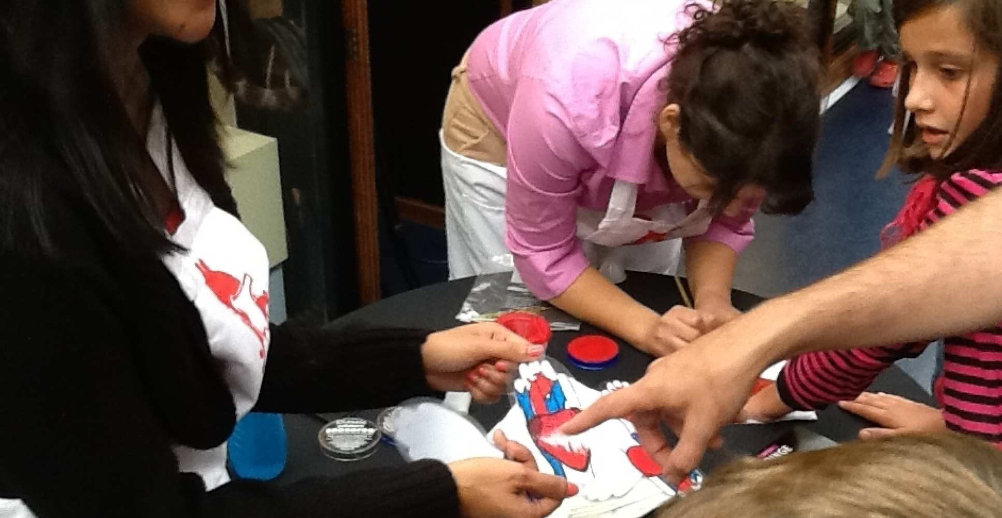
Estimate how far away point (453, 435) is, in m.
1.045
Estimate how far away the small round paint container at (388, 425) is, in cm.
107.1
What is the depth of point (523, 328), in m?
1.173
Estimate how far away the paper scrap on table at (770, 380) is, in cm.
109.0
